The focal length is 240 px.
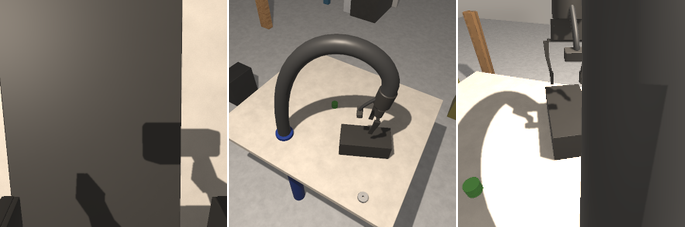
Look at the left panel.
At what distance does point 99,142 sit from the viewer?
6.47 inches

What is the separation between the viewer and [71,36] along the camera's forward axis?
0.498 feet

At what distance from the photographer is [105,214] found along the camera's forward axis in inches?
6.79

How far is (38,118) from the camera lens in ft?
0.512

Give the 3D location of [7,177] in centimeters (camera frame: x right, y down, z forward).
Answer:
(-11.6, 6.9, 25.1)

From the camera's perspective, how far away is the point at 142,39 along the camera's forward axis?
0.521 ft

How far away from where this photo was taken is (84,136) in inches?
6.39

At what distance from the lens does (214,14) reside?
0.258m

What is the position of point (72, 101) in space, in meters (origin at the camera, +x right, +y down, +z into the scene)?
(-0.028, -0.008, 0.158)

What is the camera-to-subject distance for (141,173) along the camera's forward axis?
0.172 meters

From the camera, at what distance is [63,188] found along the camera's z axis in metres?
0.165
